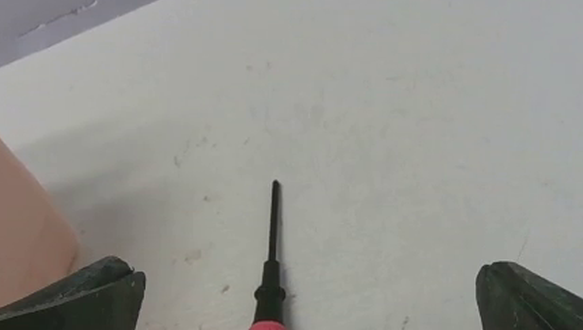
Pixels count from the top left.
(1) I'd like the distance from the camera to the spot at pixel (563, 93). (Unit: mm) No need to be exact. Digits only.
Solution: 332
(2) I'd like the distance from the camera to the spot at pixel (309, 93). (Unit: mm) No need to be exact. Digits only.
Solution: 411
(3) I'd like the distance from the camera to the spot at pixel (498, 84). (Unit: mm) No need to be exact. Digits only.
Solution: 355
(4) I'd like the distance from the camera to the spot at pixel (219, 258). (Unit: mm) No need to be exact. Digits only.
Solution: 341
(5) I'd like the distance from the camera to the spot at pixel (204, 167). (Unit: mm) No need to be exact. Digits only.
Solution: 399
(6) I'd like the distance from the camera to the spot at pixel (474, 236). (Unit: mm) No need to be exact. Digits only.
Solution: 290
